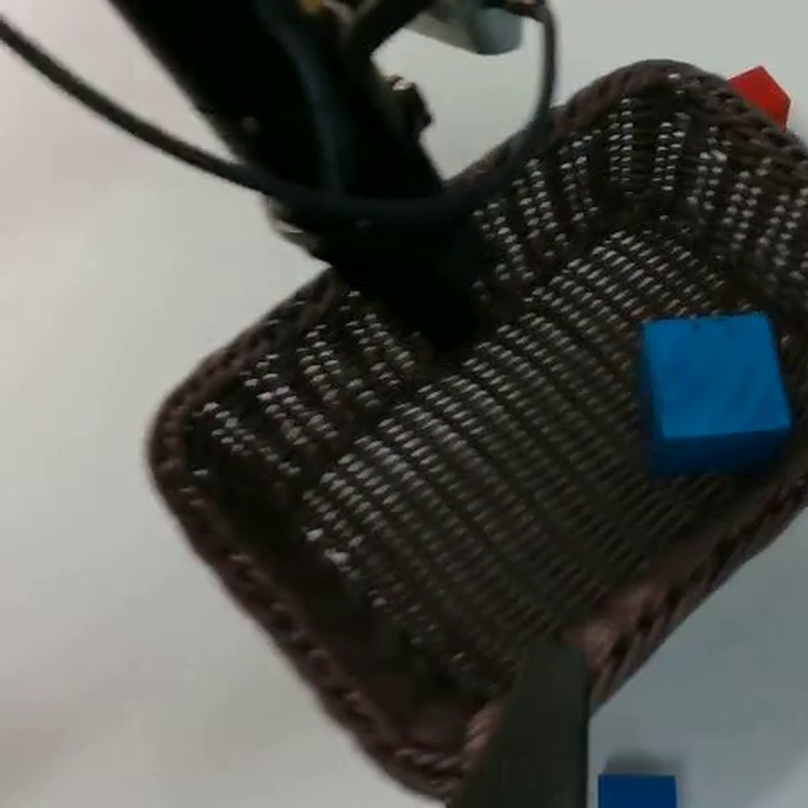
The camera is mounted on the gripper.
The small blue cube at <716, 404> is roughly 2.3 in across.
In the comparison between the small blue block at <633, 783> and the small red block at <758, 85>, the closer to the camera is the small blue block.
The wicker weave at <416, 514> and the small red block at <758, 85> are 11.9 in apart.
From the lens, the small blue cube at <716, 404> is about 16.7 in away.
